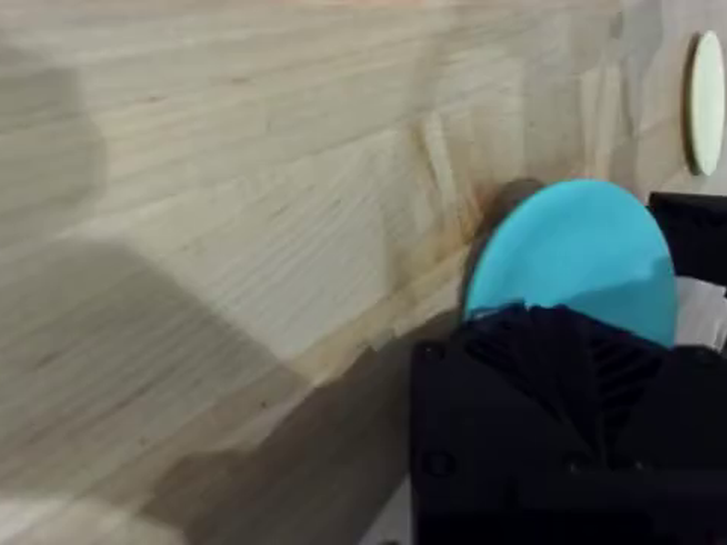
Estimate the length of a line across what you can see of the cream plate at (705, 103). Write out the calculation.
Physical span: about 11.1 cm
Edges: (706, 32), (706, 174)
Apparent span = 174 - 32 = 142 px
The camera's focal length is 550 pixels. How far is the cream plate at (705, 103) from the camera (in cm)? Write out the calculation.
Distance = focal length * physical span / apparent span = 550 * 11.1 / 142 = 43.0 cm
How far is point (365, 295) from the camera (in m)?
0.156
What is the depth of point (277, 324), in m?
0.132
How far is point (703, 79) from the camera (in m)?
0.442
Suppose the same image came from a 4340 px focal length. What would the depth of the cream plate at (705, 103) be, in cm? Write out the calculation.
Distance = focal length * physical span / apparent span = 4340 * 11.1 / 142 = 339.3 cm
